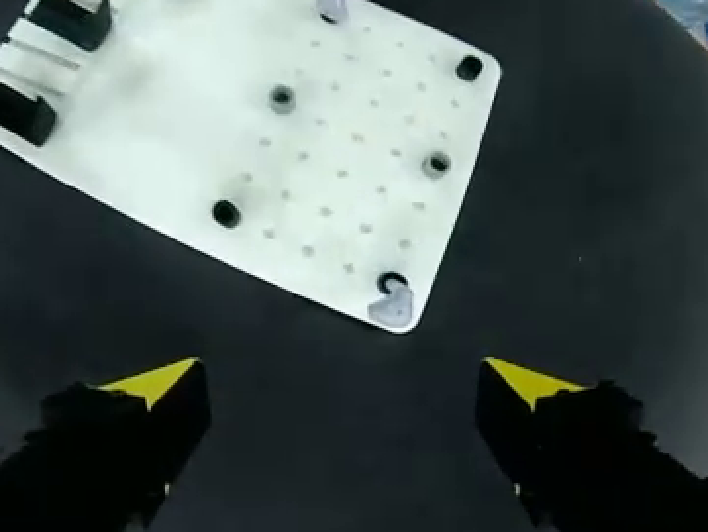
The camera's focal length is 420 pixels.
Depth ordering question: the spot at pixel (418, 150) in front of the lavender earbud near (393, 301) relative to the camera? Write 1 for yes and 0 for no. 0
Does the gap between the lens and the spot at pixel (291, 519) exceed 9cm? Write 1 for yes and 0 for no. 1
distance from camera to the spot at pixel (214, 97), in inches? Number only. 7.2
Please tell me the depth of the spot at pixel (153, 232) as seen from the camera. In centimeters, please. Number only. 18.4
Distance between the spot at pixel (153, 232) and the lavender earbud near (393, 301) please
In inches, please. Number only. 4.6
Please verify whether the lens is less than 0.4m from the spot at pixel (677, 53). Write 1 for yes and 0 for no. 1
